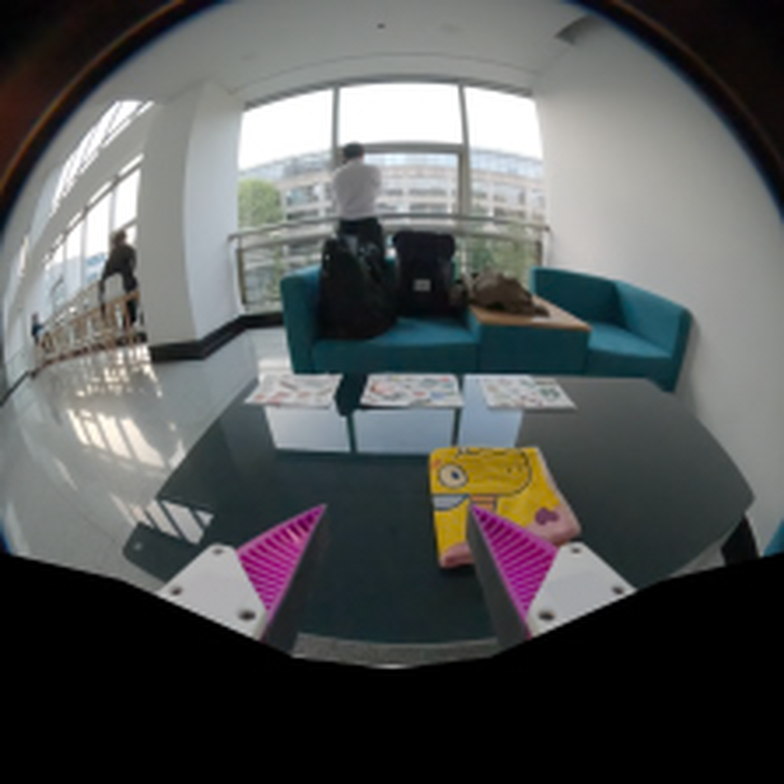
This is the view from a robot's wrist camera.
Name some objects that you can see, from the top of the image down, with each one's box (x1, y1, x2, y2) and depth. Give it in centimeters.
black backpack: [392, 231, 455, 315]; 135.3 cm
black backpack: [318, 238, 396, 340]; 102.9 cm
teal sofa: [528, 266, 693, 392]; 126.4 cm
teal sofa: [280, 266, 480, 374]; 105.8 cm
brown bag: [469, 270, 546, 315]; 107.2 cm
printed paper sheet: [245, 374, 343, 406]; 69.5 cm
printed paper sheet: [360, 374, 462, 406]; 68.1 cm
printed paper sheet: [480, 374, 574, 410]; 66.8 cm
yellow folded towel: [430, 448, 581, 567]; 37.8 cm

